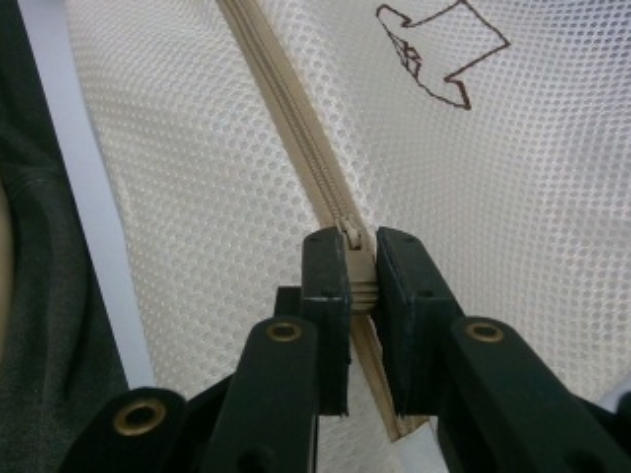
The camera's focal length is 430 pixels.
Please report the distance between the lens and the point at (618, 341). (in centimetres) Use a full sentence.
The point at (618, 341) is at a depth of 14.4cm.
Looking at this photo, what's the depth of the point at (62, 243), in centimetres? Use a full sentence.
Measured from the camera, the point at (62, 243) is 25.6cm away.
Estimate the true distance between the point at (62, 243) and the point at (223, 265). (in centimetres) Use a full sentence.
The point at (62, 243) and the point at (223, 265) sit about 20.1cm from each other.
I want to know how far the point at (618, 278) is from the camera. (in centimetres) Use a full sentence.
The camera sees the point at (618, 278) at a depth of 15.5cm.
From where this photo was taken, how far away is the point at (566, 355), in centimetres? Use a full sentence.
The distance between the lens and the point at (566, 355) is 13.9cm.
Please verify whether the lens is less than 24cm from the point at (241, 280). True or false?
True
